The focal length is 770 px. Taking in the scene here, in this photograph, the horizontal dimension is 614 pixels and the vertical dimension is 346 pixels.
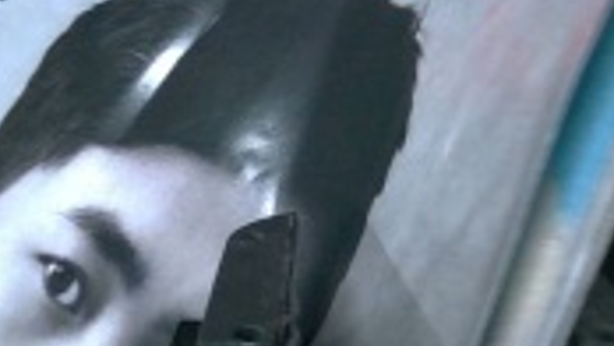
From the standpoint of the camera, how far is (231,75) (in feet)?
0.49

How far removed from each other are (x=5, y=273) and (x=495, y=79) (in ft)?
0.34

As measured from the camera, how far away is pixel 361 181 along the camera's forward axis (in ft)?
0.37

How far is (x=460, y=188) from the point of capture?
0.10 metres

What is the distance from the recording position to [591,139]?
90 millimetres

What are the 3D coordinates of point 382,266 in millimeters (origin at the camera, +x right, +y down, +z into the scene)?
(10, 12, 99)

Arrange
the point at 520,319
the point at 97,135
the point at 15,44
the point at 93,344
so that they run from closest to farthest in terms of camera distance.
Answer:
the point at 520,319
the point at 93,344
the point at 97,135
the point at 15,44

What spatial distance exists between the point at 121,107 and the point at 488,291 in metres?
0.10

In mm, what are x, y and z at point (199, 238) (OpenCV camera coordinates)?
(-19, 12, 134)

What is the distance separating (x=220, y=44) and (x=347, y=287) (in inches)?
2.88

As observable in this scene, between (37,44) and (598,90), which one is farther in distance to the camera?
(37,44)

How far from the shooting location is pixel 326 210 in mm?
112

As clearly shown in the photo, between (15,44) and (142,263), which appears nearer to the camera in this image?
(142,263)

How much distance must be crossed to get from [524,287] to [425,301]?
0.041ft

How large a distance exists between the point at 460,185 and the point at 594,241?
19 millimetres

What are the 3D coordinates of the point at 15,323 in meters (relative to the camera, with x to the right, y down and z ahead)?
(-0.055, 0.028, 0.144)

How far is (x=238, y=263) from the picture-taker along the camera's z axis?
0.292 feet

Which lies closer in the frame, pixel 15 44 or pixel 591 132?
pixel 591 132

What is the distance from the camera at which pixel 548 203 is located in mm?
89

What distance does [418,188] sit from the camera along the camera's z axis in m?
0.10

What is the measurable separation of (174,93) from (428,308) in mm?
82

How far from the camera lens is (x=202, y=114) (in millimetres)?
149

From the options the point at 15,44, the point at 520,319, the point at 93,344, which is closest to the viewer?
the point at 520,319
